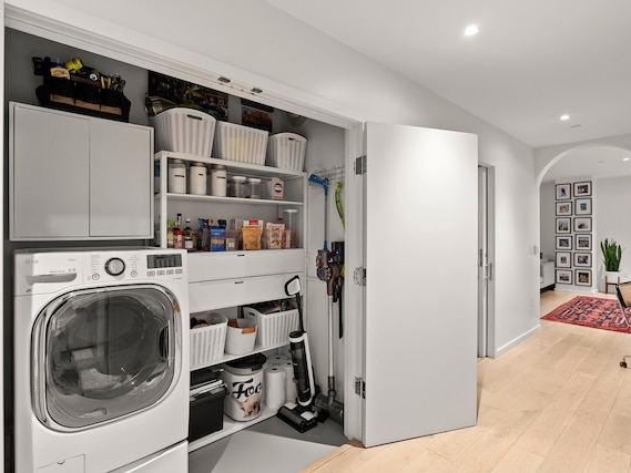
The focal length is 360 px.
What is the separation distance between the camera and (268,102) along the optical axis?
1.92 m

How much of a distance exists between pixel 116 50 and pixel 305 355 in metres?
2.07

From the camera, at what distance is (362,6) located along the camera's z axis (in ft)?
5.98

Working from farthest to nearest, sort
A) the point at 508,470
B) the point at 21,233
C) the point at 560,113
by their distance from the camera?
the point at 560,113, the point at 508,470, the point at 21,233

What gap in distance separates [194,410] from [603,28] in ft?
10.6

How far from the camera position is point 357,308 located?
2310 mm

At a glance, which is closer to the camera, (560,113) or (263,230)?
(263,230)

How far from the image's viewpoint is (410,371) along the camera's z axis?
2.36 metres

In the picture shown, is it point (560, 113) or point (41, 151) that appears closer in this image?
point (41, 151)

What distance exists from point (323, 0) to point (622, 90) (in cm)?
267

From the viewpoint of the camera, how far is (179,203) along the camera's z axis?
95.0 inches

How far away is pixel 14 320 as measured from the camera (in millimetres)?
1294

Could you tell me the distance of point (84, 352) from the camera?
1556mm

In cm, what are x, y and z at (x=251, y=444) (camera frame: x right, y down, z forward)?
(-41, 131, 228)

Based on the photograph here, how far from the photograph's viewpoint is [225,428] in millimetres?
2388

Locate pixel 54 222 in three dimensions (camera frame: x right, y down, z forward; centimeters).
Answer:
(-124, -7, 169)

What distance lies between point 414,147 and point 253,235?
4.03 ft

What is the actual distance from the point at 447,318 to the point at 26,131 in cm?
258

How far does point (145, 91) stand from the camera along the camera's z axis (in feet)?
7.27

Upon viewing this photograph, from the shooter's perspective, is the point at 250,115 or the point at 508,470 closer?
the point at 508,470

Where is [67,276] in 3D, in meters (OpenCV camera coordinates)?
(-0.97, 0.16, 1.39)

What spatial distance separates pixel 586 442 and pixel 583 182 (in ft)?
23.4

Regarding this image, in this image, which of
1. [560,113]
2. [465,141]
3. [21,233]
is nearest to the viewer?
[21,233]
